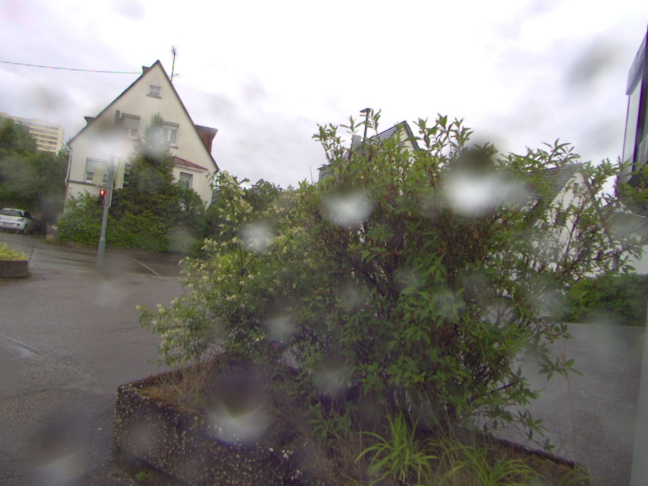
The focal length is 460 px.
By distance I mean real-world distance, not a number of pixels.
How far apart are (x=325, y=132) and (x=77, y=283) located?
27.3 ft

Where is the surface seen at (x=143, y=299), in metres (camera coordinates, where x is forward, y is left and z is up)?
(8.06, 3.27, -0.97)

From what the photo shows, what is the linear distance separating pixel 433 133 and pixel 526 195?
0.50m

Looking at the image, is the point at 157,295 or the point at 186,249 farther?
the point at 186,249

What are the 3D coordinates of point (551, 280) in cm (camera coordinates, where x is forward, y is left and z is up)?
(258, -124, -20)

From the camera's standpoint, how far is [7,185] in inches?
1166

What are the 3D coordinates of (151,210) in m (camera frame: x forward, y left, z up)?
(24.43, 9.44, 1.74)

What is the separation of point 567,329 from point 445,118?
1062mm

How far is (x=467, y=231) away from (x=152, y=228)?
2386 cm

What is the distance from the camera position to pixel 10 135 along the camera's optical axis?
36.0 metres

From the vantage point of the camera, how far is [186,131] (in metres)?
27.5

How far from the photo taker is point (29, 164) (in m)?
29.4

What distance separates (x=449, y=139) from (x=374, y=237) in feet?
1.82

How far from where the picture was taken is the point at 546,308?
2.25 meters

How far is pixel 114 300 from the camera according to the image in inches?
294

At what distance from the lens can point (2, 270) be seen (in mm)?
7959

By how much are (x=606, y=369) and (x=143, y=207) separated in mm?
22382

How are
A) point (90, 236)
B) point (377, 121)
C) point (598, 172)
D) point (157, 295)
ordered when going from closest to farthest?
point (598, 172), point (377, 121), point (157, 295), point (90, 236)

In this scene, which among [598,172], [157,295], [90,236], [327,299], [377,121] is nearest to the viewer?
[598,172]

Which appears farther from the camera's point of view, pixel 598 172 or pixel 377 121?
pixel 377 121

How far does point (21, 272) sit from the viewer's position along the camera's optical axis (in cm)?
826

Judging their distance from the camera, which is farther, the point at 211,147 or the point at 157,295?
the point at 211,147

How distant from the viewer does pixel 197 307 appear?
7863 mm
